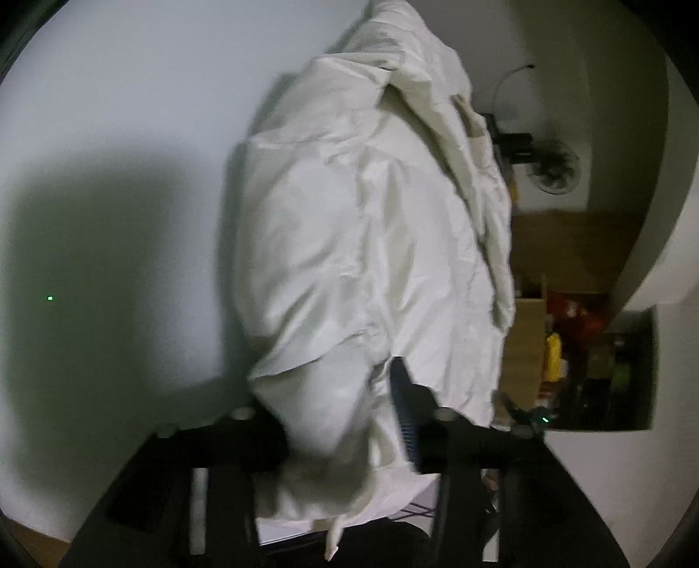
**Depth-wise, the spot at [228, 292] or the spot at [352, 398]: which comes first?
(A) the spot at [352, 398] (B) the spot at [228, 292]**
A

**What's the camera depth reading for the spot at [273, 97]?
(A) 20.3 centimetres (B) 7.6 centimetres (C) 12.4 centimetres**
C

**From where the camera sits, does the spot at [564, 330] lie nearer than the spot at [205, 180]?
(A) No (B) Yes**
A

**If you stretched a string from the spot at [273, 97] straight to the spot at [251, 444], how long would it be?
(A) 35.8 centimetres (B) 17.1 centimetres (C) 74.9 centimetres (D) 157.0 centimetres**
B

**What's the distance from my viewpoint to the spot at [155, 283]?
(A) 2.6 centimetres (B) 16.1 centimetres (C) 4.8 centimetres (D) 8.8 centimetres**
D

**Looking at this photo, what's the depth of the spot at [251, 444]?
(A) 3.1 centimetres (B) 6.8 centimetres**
B

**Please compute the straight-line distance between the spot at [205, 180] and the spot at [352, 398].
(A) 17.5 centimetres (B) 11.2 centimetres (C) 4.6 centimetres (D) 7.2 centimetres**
B

